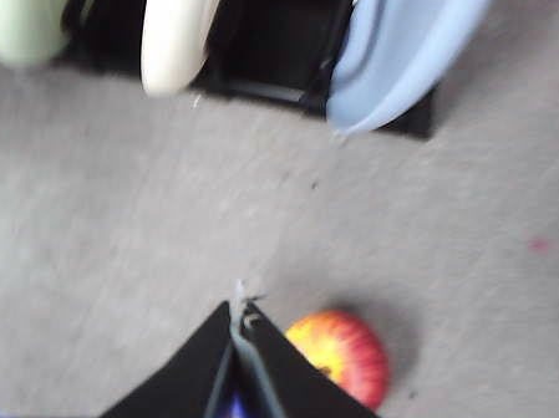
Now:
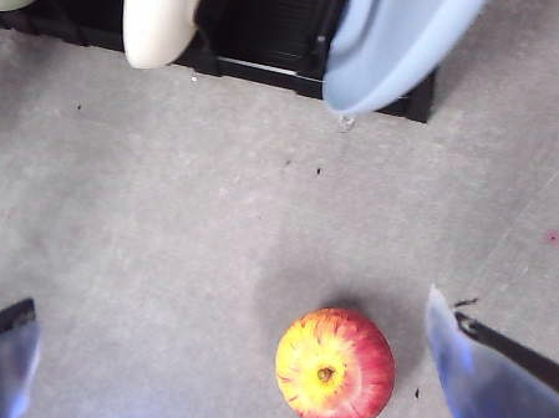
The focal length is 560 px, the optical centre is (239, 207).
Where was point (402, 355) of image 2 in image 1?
[397, 357]
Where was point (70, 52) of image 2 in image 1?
[79, 81]
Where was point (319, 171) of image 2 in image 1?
[314, 185]
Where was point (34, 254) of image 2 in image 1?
[43, 268]
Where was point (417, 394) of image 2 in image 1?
[413, 396]
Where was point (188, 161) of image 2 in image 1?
[191, 177]
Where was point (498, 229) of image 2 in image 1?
[485, 237]
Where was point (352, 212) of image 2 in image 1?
[347, 223]
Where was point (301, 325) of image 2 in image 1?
[298, 328]
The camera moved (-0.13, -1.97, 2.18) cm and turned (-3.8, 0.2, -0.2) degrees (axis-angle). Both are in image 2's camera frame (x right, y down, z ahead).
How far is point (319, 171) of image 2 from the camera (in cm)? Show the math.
Match in image 1: (314, 185)
Lens distortion: small
Corrected for the turn = (314, 185) rotated by (3.8, -0.2, 0.2) degrees = (313, 148)
Parallax in y = 148 - 171 = -23 px
Pixels from centre = 148 - 207 = -59 px
Depth = (focal length * move down - pixels from centre * move ahead) / parallax = (560 * (-1.97) - (-59) * 2.18) / (-23) = (-1103.2 - (-128.62)) / (-23) = -974.58 / (-23) = 42.4 cm
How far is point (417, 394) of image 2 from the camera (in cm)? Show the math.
Match in image 1: (413, 396)
Lens distortion: small
Corrected for the turn = (413, 396) rotated by (3.8, -0.2, 0.2) degrees = (407, 356)
Parallax in y = 356 - 394 = -38 px
Pixels from centre = 356 - 207 = 149 px
Depth = (focal length * move down - pixels from centre * move ahead) / parallax = (560 * (-1.97) - 149 * 2.18) / (-38) = (-1103.2 - 324.82) / (-38) = -1428.02 / (-38) = 37.6 cm
